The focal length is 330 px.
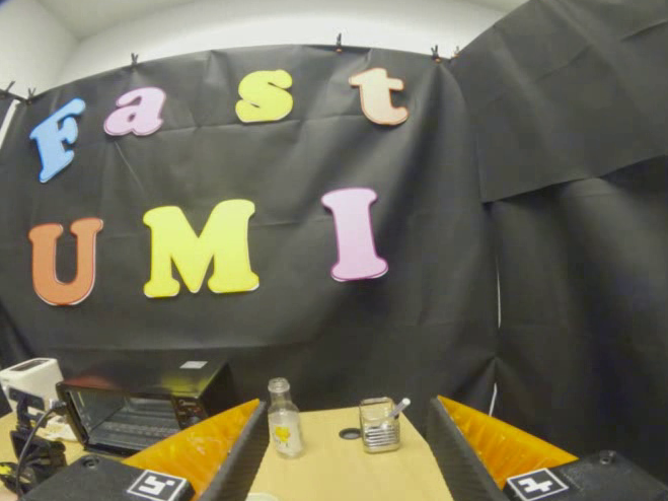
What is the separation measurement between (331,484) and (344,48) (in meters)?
1.51

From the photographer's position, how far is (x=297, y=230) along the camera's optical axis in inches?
37.02

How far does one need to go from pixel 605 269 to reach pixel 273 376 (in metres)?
0.94

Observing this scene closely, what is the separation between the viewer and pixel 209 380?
561 mm

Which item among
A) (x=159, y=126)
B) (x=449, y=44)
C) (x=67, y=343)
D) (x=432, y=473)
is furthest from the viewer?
(x=449, y=44)

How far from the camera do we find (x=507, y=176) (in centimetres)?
89.6

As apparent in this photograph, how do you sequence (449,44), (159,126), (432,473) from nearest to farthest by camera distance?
(432,473) < (159,126) < (449,44)

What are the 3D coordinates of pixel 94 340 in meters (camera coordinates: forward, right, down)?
(0.776, -0.745, 0.292)

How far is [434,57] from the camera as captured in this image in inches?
43.45

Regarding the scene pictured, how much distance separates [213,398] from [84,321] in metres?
0.61

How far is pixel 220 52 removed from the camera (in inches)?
38.90

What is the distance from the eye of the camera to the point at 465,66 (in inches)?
40.23

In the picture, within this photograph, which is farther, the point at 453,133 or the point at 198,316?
the point at 453,133

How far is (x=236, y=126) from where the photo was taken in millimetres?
962

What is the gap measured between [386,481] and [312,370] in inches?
19.27

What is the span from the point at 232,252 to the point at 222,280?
0.10 meters

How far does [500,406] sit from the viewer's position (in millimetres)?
865

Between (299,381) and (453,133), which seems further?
(453,133)

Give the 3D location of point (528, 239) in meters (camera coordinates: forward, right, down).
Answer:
(0.822, 0.557, -0.046)

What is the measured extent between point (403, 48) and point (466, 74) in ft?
1.02

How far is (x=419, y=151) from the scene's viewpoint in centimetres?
100.4

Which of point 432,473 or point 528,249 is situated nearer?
point 432,473

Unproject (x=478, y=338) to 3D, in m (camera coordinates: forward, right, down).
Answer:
(0.945, 0.469, 0.314)
